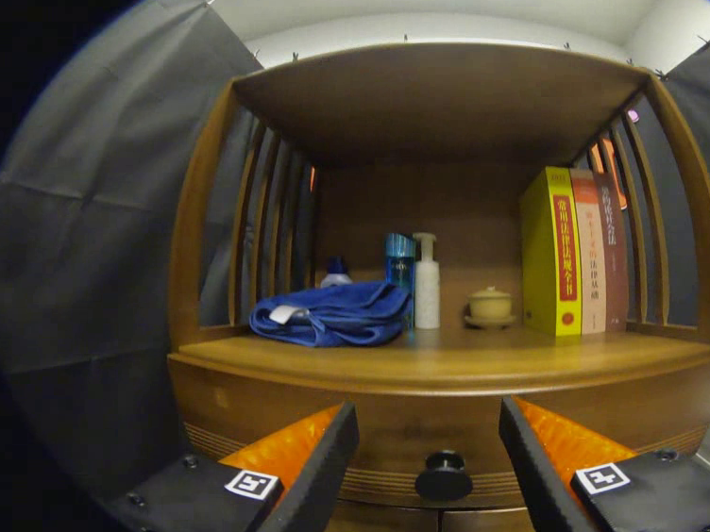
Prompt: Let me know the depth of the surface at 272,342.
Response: 0.353 m

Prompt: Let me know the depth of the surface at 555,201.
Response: 0.353 m

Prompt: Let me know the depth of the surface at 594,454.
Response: 0.061 m

